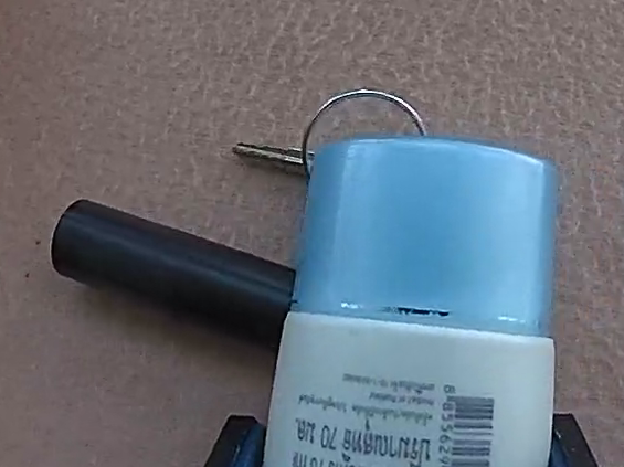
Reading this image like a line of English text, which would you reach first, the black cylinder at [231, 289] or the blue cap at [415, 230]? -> the black cylinder
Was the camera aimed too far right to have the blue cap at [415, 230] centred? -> no
